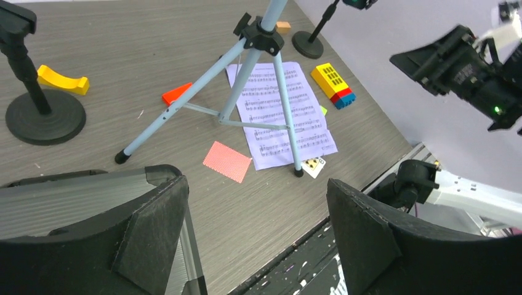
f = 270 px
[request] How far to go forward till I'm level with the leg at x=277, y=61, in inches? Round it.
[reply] 11
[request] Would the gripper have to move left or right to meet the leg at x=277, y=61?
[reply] right
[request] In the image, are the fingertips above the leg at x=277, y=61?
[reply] no
